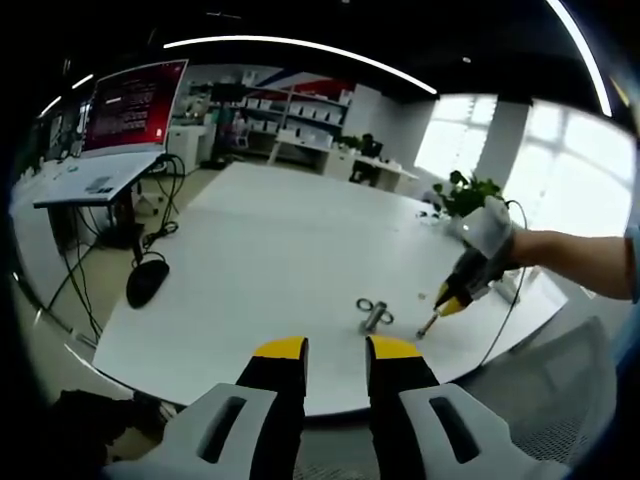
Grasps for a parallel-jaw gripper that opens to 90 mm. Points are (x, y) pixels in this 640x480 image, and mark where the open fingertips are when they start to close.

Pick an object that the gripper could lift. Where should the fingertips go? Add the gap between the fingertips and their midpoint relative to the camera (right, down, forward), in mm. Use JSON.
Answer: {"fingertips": [[363, 312], [387, 319]], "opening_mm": 42, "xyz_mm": [71, 120, 331]}

